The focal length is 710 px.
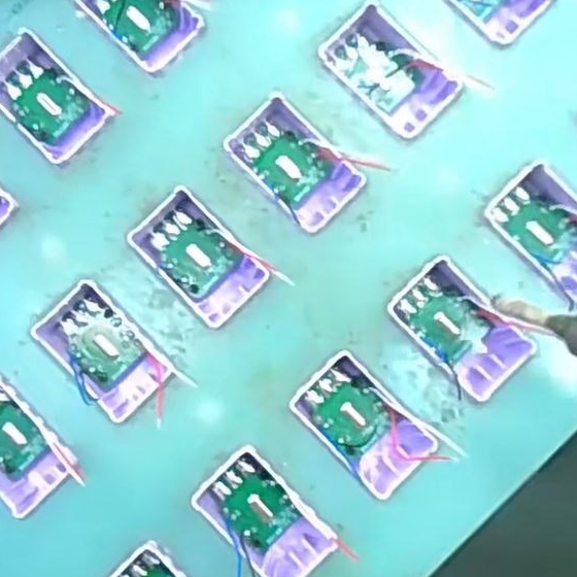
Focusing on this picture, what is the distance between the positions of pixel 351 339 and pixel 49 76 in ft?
0.333

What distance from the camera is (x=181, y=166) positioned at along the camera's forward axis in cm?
17.1

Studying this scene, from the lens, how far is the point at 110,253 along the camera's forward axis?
16.9 centimetres

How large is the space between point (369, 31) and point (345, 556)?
12.9 centimetres

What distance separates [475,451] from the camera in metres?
0.170

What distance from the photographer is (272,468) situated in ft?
0.550

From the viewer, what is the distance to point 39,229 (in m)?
0.168

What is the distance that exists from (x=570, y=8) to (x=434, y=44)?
0.108 feet

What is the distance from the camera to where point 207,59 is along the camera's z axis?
0.568ft

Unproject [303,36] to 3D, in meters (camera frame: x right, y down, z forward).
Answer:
(0.003, -0.062, 0.175)

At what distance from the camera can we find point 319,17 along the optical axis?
0.175 m

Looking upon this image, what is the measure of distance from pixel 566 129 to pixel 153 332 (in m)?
0.109

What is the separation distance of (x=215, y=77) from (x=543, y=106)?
0.258ft

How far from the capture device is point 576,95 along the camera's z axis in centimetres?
17.6

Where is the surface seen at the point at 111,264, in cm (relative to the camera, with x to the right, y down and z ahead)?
(-4.3, -0.6, 16.9)

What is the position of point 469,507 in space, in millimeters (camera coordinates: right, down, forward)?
(42, 51, 170)

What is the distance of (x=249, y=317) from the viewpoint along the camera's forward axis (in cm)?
17.0

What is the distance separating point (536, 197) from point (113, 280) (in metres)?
0.106
